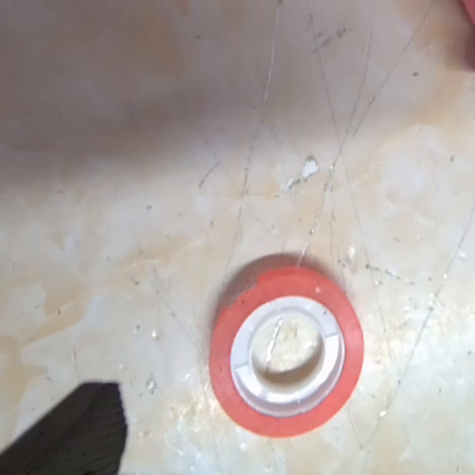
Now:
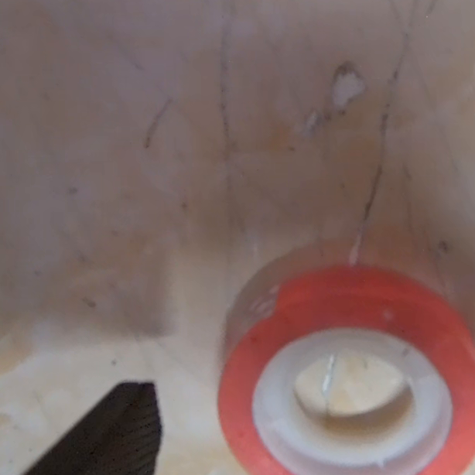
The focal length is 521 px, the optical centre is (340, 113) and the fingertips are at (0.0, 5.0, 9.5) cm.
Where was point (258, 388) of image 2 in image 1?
[237, 338]
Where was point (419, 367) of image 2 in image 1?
[330, 326]
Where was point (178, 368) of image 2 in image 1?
[180, 334]
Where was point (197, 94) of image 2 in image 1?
[234, 161]
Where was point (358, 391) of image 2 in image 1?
[288, 354]
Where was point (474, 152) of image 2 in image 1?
[367, 208]
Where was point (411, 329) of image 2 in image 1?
[328, 301]
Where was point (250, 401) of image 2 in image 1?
[230, 347]
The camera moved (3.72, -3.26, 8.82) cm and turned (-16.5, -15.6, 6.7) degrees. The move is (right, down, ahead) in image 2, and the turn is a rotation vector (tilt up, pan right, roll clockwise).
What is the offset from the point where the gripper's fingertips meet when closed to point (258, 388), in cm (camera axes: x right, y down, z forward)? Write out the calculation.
Match in image 1: (237, 338)
Lens distortion: small
With the camera's turn undone = (237, 338) rotated by (16.5, 15.6, -6.7) degrees = (399, 175)
Parallax in y = 175 - 388 = -213 px
Pixels from centre = 175 - 113 = 62 px
Depth = (focal length · move down - pixels from centre · move ahead) / parallax = (521 · (-3.26) - 62 · 8.82) / (-213) = (-1698.46 - 546.84) / (-213) = -2245.3 / (-213) = 10.5 cm
Right of the camera ≈ -1.7 cm
Down from the camera ≈ 5.2 cm
Offset = (right, down, depth) - fingertips = (-1.7, 5.2, 10.5) - (0.0, 5.0, 9.5) = (-1.7, 0.2, 1.0) cm
If I closed now, would that point be between the fingertips? maybe
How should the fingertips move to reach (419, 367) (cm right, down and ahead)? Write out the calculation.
Match in image 1: (330, 326)
Lens distortion: small
With the camera's turn undone = (330, 326) rotated by (16.5, 15.6, -6.7) degrees = (487, 161)
Parallax in y = 161 - 367 = -206 px
Pixels from centre = 161 - 113 = 48 px
Depth = (focal length · move down - pixels from centre · move ahead) / parallax = (521 · (-3.26) - 48 · 8.82) / (-206) = (-1698.46 - 423.36) / (-206) = -2121.82 / (-206) = 10.3 cm
Right of the camera ≈ 1.6 cm
Down from the camera ≈ 4.7 cm
Offset = (right, down, depth) - fingertips = (1.6, 4.7, 10.3) - (0.0, 5.0, 9.5) = (1.6, -0.3, 0.8) cm
If I closed now, would that point be between the fingertips? maybe
